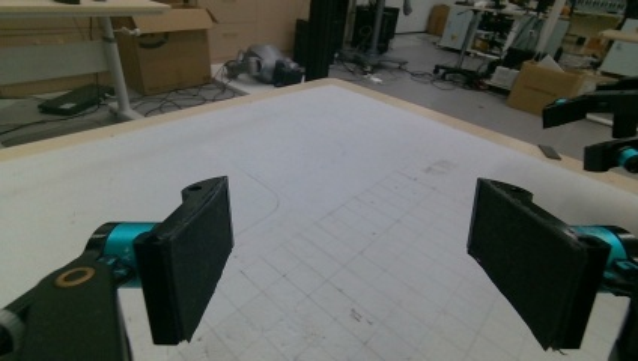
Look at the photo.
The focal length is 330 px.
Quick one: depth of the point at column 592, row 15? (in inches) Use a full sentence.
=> The depth of the point at column 592, row 15 is 125.2 inches.
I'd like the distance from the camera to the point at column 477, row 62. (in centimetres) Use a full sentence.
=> The distance from the camera to the point at column 477, row 62 is 363.1 centimetres.
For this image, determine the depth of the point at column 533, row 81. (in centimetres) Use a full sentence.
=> Seen from the camera, the point at column 533, row 81 lies at a depth of 259.9 centimetres.
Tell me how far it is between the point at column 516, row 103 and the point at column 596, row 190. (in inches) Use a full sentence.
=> The segment joining the point at column 516, row 103 and the point at column 596, row 190 has a length of 109.2 inches.
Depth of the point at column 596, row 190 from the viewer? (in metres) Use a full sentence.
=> The point at column 596, row 190 appears at a camera distance of 0.389 metres.
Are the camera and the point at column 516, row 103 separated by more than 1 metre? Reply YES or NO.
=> YES.
